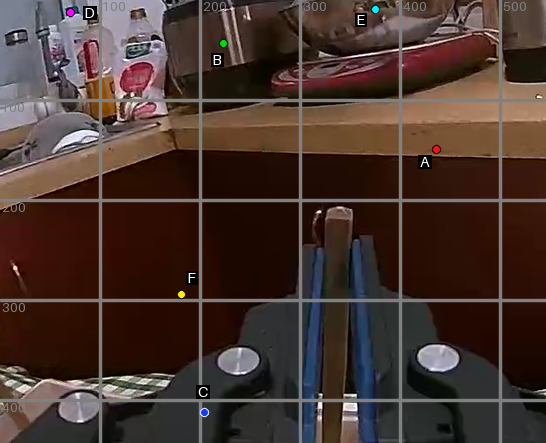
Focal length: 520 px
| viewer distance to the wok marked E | 72.2 cm. |
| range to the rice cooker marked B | 93.5 cm. |
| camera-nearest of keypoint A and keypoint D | Keypoint A. |
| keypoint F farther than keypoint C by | 88.5 cm. |
